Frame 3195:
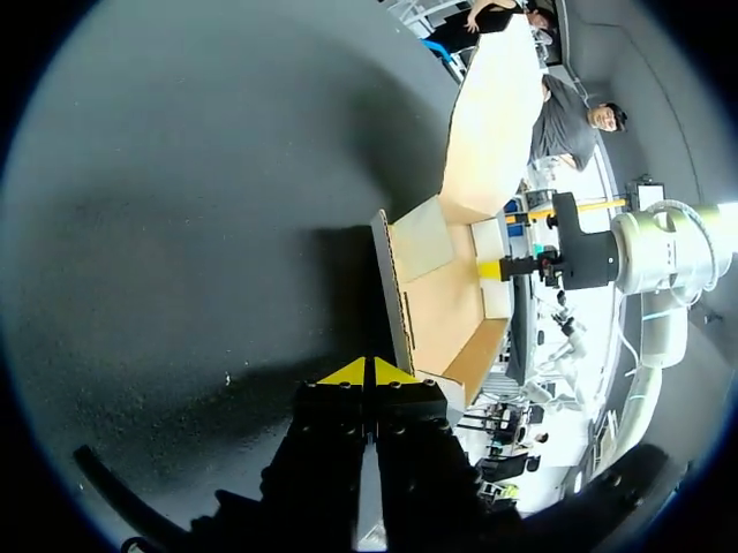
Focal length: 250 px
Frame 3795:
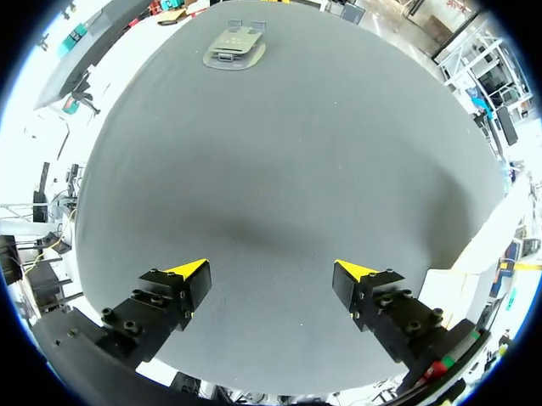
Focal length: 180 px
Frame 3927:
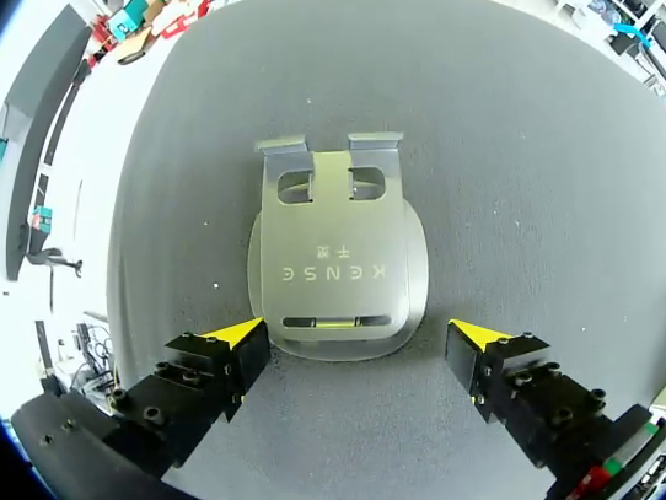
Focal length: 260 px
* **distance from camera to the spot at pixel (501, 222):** 11.1 cm
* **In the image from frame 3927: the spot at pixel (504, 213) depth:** 11.1 cm
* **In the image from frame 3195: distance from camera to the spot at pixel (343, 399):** 7.1 cm
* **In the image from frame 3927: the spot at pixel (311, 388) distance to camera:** 11.4 cm
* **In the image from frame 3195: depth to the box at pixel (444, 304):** 21.2 cm
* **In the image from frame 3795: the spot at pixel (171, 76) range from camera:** 17.3 cm
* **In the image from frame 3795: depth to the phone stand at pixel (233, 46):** 16.1 cm
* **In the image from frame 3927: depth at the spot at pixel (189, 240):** 12.6 cm
